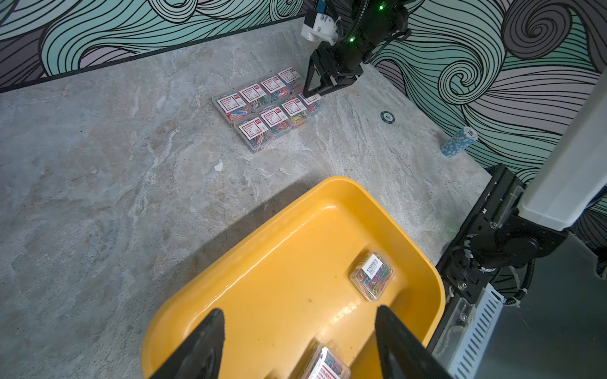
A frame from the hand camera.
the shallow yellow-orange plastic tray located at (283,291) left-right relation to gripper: Left.
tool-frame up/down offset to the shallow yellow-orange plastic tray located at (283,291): Down by 18 centimetres.
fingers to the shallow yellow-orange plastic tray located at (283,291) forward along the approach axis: 16 centimetres.
